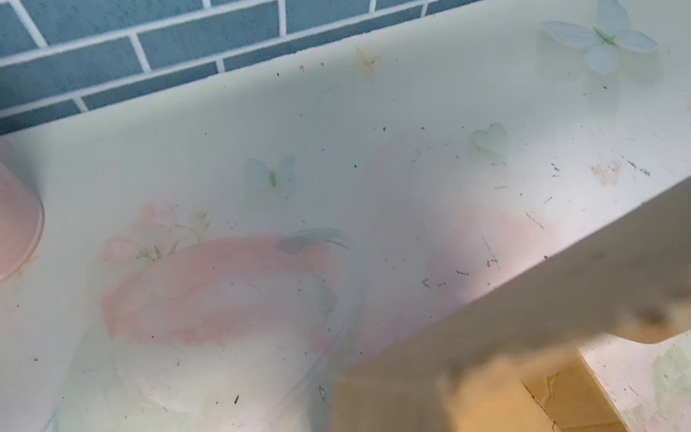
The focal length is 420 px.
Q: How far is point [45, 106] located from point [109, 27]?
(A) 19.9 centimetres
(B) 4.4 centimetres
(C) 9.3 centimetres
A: (C) 9.3 centimetres
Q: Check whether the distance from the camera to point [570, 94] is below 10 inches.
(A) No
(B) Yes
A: (A) No
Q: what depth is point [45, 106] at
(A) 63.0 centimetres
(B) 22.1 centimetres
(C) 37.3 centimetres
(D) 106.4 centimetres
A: (C) 37.3 centimetres
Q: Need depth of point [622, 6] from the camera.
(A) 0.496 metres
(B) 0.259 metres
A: (A) 0.496 metres
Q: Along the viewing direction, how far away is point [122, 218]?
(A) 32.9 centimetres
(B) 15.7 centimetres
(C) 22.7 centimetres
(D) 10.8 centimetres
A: (A) 32.9 centimetres
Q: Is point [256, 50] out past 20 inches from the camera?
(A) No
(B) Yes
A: (A) No
